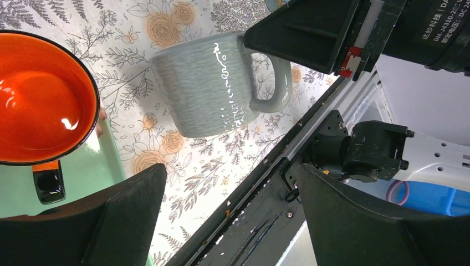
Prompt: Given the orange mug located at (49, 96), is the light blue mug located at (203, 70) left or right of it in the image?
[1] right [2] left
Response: 1

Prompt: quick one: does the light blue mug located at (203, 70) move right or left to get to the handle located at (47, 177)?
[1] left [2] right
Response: 1

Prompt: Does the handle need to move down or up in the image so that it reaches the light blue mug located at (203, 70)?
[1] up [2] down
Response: 1

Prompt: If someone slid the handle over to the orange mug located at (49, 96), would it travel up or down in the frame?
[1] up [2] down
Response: 1

